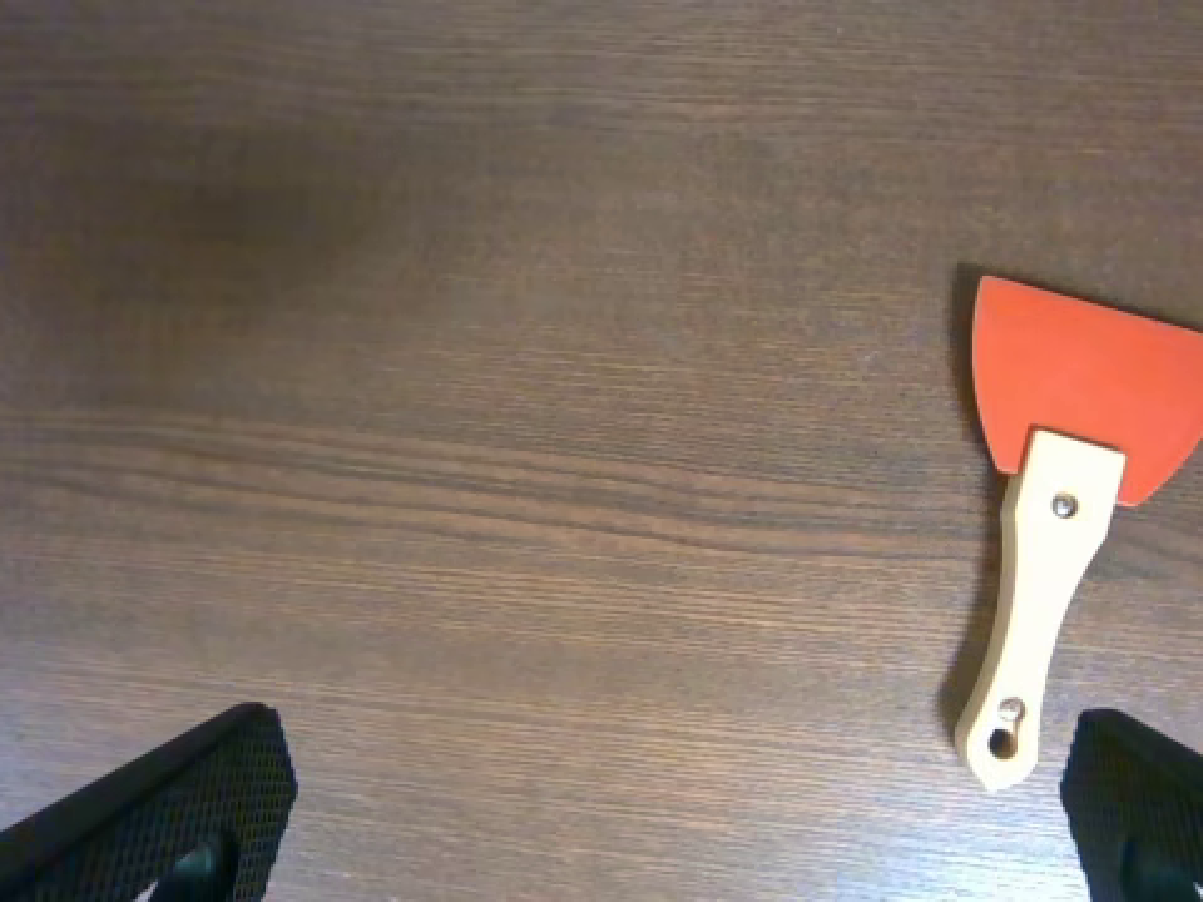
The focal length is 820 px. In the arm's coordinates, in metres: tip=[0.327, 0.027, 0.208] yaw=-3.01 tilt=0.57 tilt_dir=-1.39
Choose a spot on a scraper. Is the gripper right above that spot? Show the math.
Scraper: pixel (1104, 384)
Where the gripper would land: (689, 620)
Error right in the image ≈ 0.154 m
Error up in the image ≈ 0.090 m
Image right, in the arm's axes = (cos(yaw), sin(yaw)) = (cos(-3.01), sin(-3.01)) = (-0.991, -0.131)
Image up, in the arm's axes = (-sin(yaw), cos(yaw)) = (0.131, -0.991)
Move = error right · image right + error up · image up = 0.154 · (-0.991, -0.131) + 0.090 · (0.131, -0.991) = (-0.141, -0.109) m
Target = tip + move = (0.327, 0.027) + (-0.141, -0.109) = (0.186, -0.082) m
Length of the move = √((-0.141)² + (-0.109)²) = 0.178 m
Lined up (within 0.02 m)? 0.178 ≥ 0.02, so no
